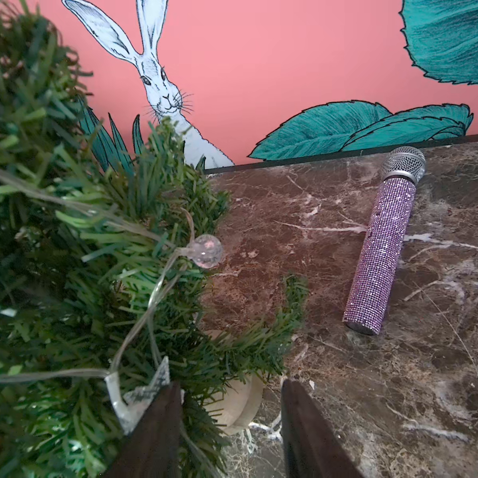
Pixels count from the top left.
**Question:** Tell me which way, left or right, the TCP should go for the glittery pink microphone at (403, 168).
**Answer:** right

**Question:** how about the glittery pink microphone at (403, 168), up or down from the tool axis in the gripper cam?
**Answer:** up

